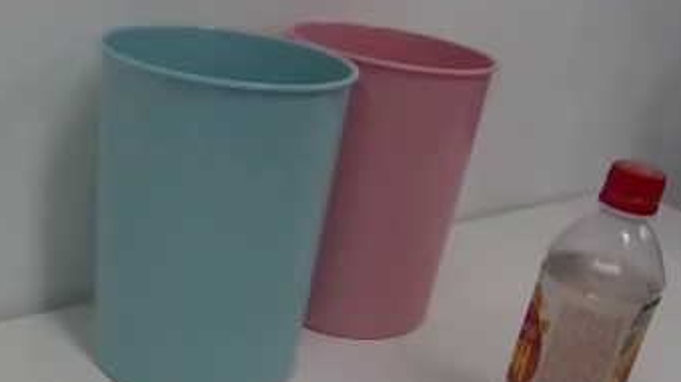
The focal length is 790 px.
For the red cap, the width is 27mm.
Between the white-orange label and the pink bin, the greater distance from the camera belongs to the pink bin.
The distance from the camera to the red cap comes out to 396mm.
